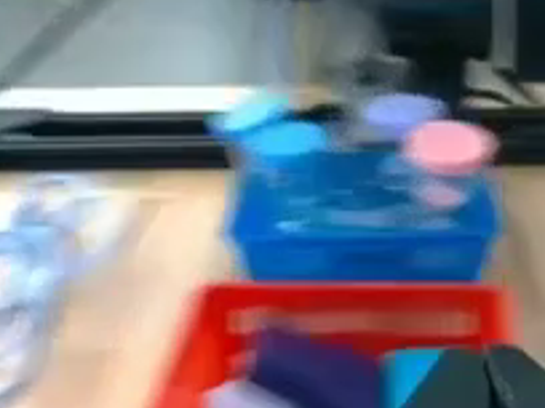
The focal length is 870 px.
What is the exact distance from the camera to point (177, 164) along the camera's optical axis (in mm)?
684

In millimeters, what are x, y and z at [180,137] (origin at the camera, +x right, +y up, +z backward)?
(-69, 52, -695)

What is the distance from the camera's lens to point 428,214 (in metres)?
0.475

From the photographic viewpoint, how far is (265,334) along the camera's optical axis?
0.416 meters

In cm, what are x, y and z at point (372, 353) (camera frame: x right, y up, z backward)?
(5.0, -7.4, -42.4)

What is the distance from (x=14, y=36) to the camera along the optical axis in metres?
3.719

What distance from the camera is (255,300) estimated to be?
42.4cm

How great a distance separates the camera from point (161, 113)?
74.4 cm

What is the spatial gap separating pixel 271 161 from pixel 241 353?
104 mm

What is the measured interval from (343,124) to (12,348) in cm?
22.3

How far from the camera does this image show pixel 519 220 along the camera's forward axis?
576mm

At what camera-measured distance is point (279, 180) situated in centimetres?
47.8

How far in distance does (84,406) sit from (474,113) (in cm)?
39.6

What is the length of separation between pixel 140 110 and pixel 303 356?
41.6 cm

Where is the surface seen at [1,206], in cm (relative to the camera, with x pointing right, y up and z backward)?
(-18.5, -0.2, -63.6)

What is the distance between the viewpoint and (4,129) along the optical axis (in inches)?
28.59

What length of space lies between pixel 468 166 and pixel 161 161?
0.994 ft
